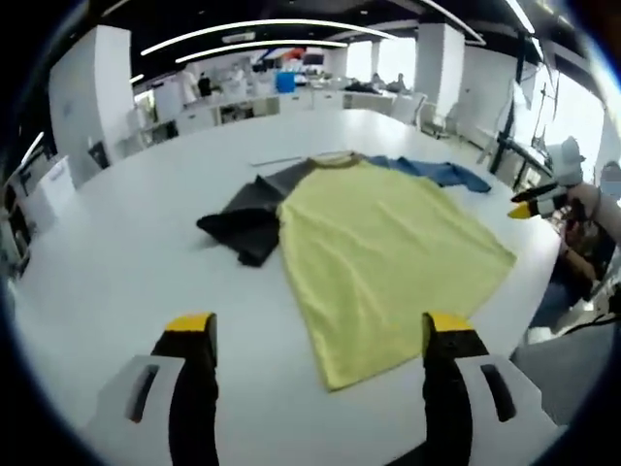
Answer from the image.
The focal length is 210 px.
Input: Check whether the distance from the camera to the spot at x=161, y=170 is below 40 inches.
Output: yes
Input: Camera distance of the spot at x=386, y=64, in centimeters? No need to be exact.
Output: 404
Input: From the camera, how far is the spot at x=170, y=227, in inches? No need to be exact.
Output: 12
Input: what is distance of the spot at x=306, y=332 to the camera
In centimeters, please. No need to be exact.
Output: 19
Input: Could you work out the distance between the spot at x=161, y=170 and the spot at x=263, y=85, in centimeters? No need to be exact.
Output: 196
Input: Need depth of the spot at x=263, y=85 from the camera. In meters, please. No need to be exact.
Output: 1.85
